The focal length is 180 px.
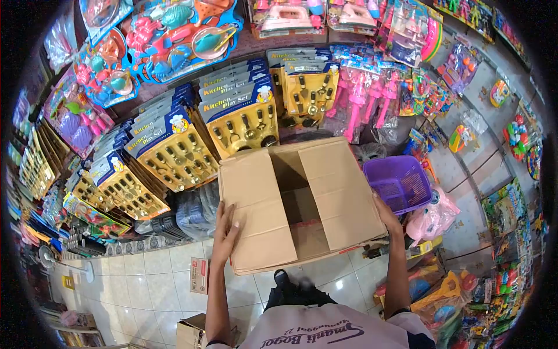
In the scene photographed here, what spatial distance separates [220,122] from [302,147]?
321 millimetres

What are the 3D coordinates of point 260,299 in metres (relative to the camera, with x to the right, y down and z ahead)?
(-0.166, 0.950, 1.177)

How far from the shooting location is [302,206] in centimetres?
79.4

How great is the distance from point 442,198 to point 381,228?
66.5 centimetres

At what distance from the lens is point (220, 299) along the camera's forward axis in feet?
1.153

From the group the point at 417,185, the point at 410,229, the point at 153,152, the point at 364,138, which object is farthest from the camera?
the point at 364,138

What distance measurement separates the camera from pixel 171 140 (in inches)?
23.07

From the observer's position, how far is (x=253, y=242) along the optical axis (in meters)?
0.435

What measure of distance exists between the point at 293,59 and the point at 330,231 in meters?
0.633

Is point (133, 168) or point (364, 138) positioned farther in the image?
point (364, 138)

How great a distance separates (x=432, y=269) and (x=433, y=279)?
168 millimetres

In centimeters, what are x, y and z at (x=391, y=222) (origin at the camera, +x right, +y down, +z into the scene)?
(30.8, 12.0, 42.0)

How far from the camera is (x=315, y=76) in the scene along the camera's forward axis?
0.614 meters

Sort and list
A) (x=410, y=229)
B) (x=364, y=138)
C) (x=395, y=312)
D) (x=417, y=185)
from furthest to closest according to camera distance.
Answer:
(x=364, y=138) → (x=410, y=229) → (x=417, y=185) → (x=395, y=312)

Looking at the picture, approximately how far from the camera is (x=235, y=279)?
4.654 feet

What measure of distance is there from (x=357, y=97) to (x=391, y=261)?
2.130 ft

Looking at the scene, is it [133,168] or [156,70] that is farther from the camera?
[133,168]

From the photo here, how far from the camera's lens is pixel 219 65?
643 millimetres

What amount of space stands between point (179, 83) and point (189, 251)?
1525 mm

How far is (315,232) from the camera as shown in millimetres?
516

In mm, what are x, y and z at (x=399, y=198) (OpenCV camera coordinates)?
(701, 115, 884)

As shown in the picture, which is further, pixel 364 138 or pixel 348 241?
pixel 364 138

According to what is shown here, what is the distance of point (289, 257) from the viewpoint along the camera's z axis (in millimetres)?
392
